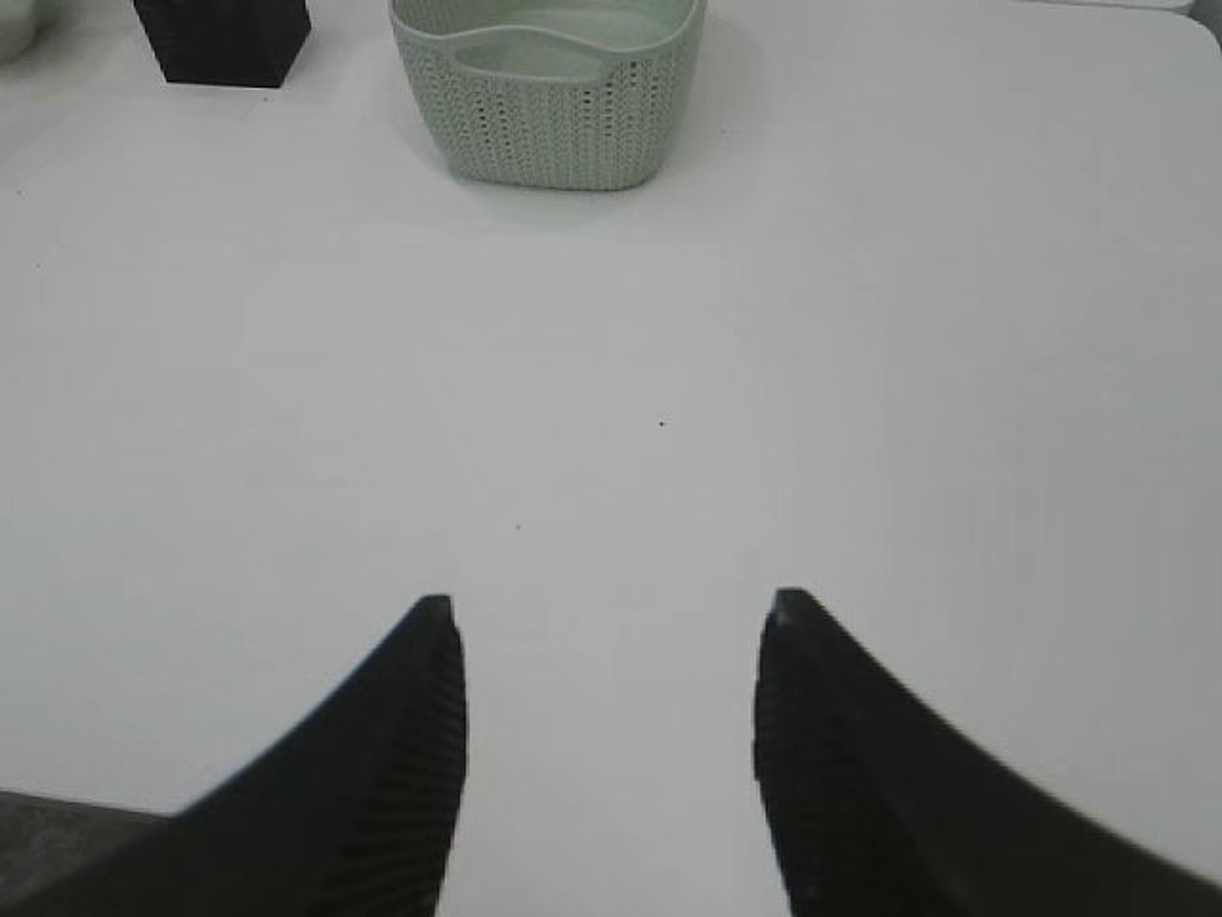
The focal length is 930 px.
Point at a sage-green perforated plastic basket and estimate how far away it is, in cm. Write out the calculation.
Position in the image: (545, 94)
Edges: (415, 95), (686, 95)
Span in pixels = 686 - 415 = 271 px
Real span: about 13.6 cm
Distance = focal length * real span / span in pixels = 930 * 13.6 / 271 = 46.7 cm
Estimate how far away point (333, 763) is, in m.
0.08
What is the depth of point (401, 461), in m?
0.41
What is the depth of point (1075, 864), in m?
0.06
